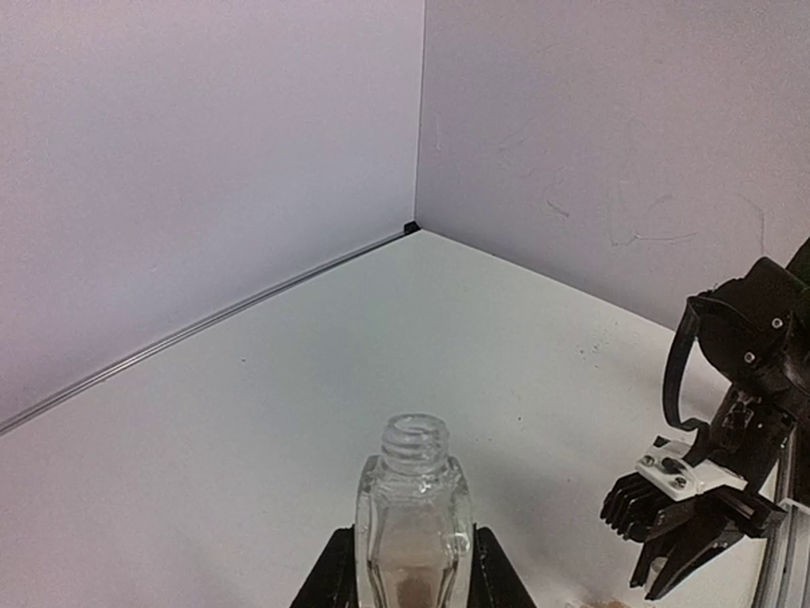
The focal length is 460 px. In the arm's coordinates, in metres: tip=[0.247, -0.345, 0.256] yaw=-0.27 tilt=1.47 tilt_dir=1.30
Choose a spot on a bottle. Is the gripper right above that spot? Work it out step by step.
Bottle: pixel (415, 518)
Where the gripper would land: (418, 543)
Error right in the picture: about -0.001 m
Error up in the picture: about -0.007 m, ignoring height (the point only appears above the landing spot because of the viewpoint)
Picture right, in the arm's axes = (cos(yaw), sin(yaw)) = (cos(-0.27), sin(-0.27)) = (0.964, -0.267)
Picture up, in the arm's axes = (-sin(yaw), cos(yaw)) = (0.267, 0.964)
Move = error right * picture right + error up * picture up = -0.001 * (0.964, -0.267) + (-0.007) * (0.267, 0.964) = (-0.003, -0.006) m
Target = tip + move = (0.247, -0.345) + (-0.003, -0.006) = (0.244, -0.351) m
Distance to move = sqrt((-0.003)^2 + (-0.006)^2) = 0.007 m
Lined up (within 0.02 m)? 0.007 < 0.02, so yes
